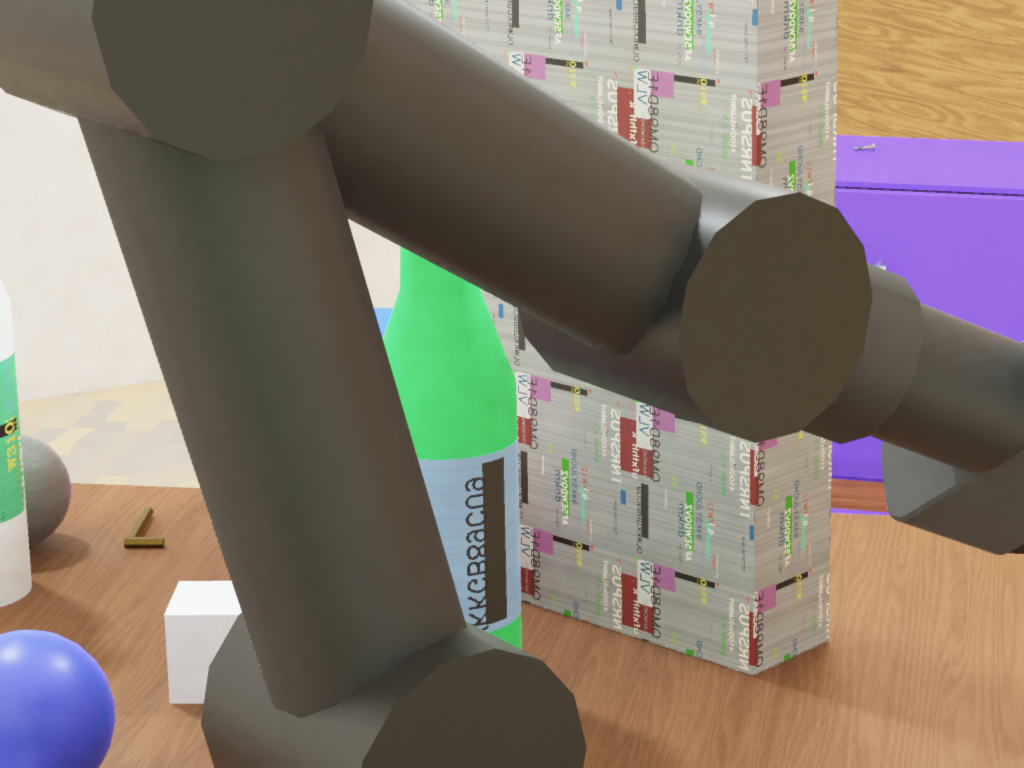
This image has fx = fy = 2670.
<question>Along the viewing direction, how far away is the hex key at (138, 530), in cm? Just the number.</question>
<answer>131.3</answer>
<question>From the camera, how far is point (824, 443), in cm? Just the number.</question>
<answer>113.7</answer>
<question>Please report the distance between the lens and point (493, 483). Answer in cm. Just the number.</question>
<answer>106.2</answer>
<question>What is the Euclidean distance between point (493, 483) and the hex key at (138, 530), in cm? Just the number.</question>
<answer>30.8</answer>
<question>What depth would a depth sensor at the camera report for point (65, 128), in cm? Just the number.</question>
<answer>468.4</answer>
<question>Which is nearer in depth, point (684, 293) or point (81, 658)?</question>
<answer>point (684, 293)</answer>
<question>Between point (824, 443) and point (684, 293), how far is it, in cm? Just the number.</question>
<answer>38.2</answer>
